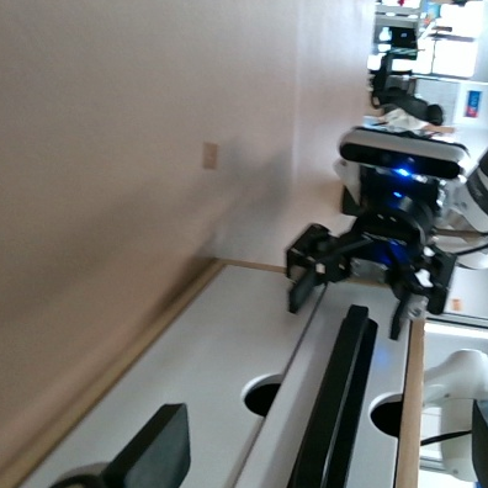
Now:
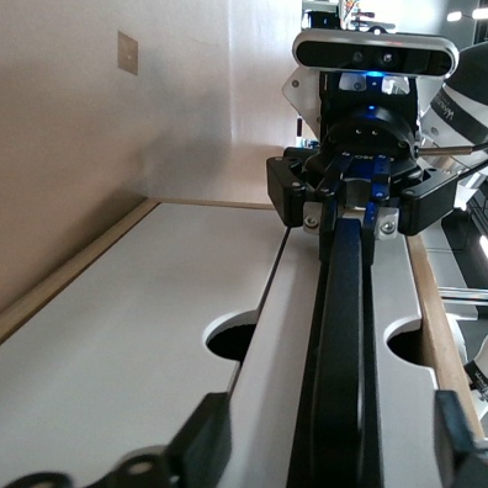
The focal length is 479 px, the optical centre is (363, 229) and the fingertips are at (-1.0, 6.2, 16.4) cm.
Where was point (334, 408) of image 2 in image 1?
[309, 468]
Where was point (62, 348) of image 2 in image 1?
[150, 392]
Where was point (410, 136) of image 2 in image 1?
[429, 219]
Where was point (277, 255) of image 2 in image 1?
[306, 324]
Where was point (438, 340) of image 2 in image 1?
[407, 417]
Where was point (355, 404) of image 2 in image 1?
[322, 468]
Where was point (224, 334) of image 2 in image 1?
[259, 389]
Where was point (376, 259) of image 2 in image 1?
[382, 333]
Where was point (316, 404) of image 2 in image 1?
[298, 465]
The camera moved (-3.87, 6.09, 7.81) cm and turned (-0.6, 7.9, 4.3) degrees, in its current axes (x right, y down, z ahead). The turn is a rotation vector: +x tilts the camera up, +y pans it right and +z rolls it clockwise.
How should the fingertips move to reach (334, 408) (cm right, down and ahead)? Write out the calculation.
Same point in image 1: (309, 468)
Lens distortion: small
Without the rotation = (309, 468) rotated by (0.6, -7.9, -4.3) degrees = (260, 473)
Shift in x = 260 - 334 = -74 px
Pixels from centre = 260 - 363 = -103 px
Depth = (focal length × move right - pixels from centre × move ahead) / shift = (479 × (-3.87) - (-103) × 7.81) / (-74) = (-1853.73 - (-804.43)) / (-74) = -1049.3 / (-74) = 14.2 cm
Right of the camera = (x - centre x) × depth / focal length = (334 - 363) × 14.2 / 479 = -0.9 cm
Down from the camera = (y - centre y) × depth / focal length = (408 - 229) × 14.2 / 479 = 5.3 cm
From the fingertips = (right, down, depth) - fingertips = (-0.9, 5.3, 14.2) - (-1.0, 6.2, 16.4) = (0.1, -0.9, -2.2) cm
Between the fingers? maybe
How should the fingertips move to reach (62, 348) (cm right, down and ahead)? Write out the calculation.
Same point in image 1: (150, 392)
Lens distortion: small
Without the rotation = (150, 392) rotated by (0.6, -7.9, -4.3) degrees = (80, 417)
Shift in y = 417 - 348 = 69 px
Pixels from centre = 417 - 229 = 188 px
Depth = (focal length × move down - pixels from centre × move ahead) / shift = (479 × 6.09 - 188 × 7.81) / 69 = (2917.11 - 1468.28) / 69 = 1448.83 / 69 = 21.0 cm
Right of the camera ≈ -13.4 cm
Down from the camera ≈ 5.3 cm
From the fingertips = (right, down, depth) - fingertips = (-13.4, 5.3, 21.0) - (-1.0, 6.2, 16.4) = (-12.4, -0.9, 4.6) cm
Between the fingers? no
